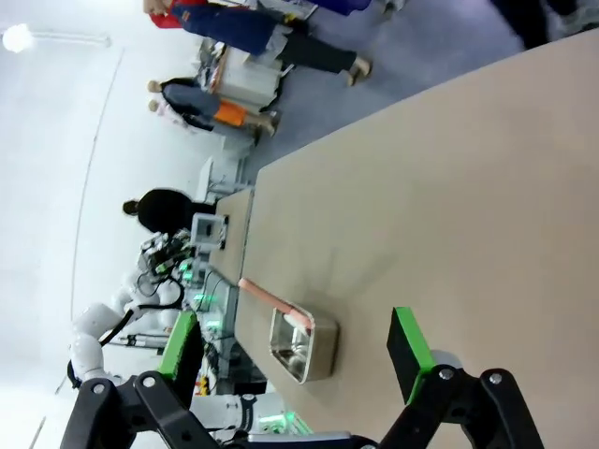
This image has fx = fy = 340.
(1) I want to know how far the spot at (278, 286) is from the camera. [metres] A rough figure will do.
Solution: About 0.8 m.
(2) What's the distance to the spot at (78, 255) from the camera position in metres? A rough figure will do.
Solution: About 3.8 m.
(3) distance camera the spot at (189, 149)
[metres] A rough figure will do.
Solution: About 4.6 m.
